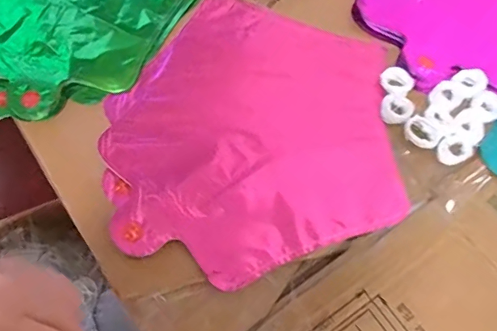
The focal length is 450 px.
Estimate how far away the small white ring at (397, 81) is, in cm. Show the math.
Edges: (379, 81), (415, 81)
Real span ≈ 3.1 cm
Span in pixels = 415 - 379 = 36 px
Depth = focal length × real span / span in pixels = 450 × 3.1 / 36 = 38.8 cm
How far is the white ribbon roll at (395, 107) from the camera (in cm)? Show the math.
Edges: (379, 109), (415, 109)
Real span ≈ 3.0 cm
Span in pixels = 415 - 379 = 36 px
Depth = focal length × real span / span in pixels = 450 × 3.0 / 36 = 37.5 cm
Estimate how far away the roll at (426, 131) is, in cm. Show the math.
Edges: (407, 120), (437, 144)
Real span ≈ 3.3 cm
Span in pixels = √((437 - 407)² + (144 - 120)²) = 38 px
Depth = focal length × real span / span in pixels = 450 × 3.3 / 38 = 39.1 cm
